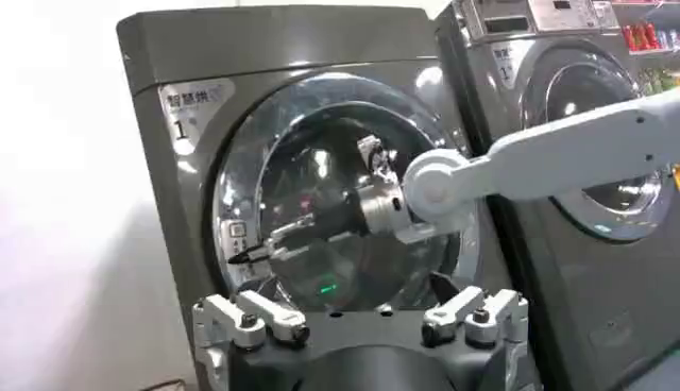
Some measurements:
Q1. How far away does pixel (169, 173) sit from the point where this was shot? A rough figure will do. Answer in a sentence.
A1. I'd say 58 centimeters.

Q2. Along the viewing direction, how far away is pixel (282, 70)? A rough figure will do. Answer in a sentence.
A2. It's roughly 67 centimeters from the lens.

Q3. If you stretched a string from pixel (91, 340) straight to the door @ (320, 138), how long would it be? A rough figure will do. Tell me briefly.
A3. About 107 centimeters.

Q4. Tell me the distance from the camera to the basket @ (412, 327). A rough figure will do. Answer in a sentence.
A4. I can't spot any basket.

